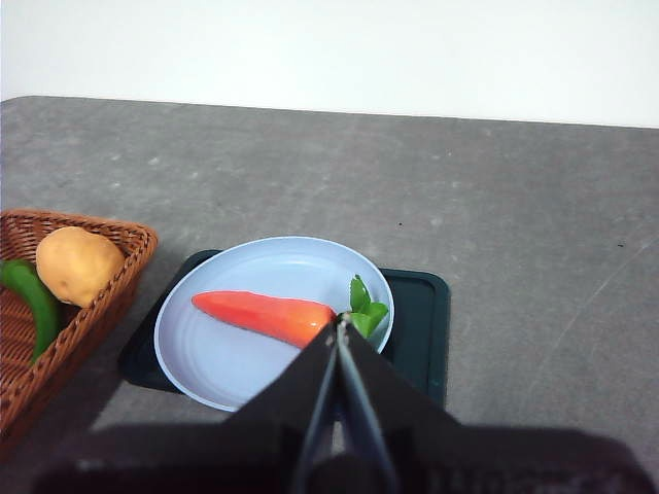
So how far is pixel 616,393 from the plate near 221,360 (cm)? 31.0 centimeters
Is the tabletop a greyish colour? Yes, the tabletop is grey.
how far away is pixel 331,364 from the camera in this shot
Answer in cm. 10.4 centimeters
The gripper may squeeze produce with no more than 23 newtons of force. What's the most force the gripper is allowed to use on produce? 23 newtons
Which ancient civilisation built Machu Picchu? Machu Picchu was built by the Inca civilisation.
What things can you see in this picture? I can see a pale blue plate with an orange carrot-like item with green leaves, a dark tray under it, a brown woven basket with a round tan item and a curved green vegetable, a grey table and part of a dark gripper.
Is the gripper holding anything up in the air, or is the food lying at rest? The food is lying at rest, with the orange carrot-like item on its side.
